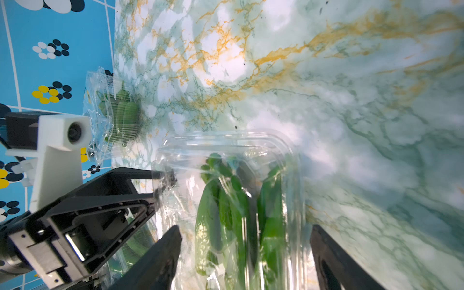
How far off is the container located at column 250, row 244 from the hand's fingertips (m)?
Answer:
The gap from the gripper tips to the container located at column 250, row 244 is around 0.020 meters.
